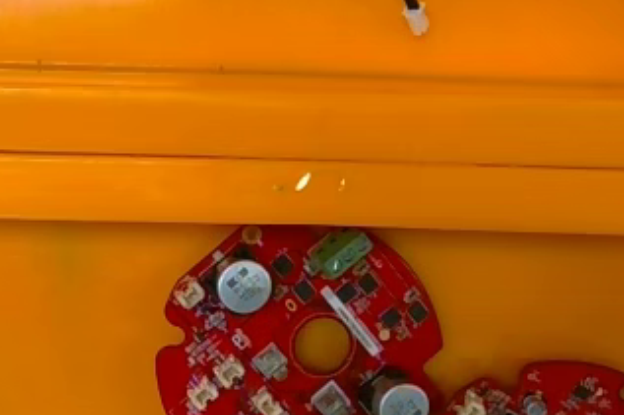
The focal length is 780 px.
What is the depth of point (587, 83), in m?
0.231
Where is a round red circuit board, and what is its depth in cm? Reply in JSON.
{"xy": [245, 402], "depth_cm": 24.6}
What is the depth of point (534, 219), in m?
0.179
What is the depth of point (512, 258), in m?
0.246
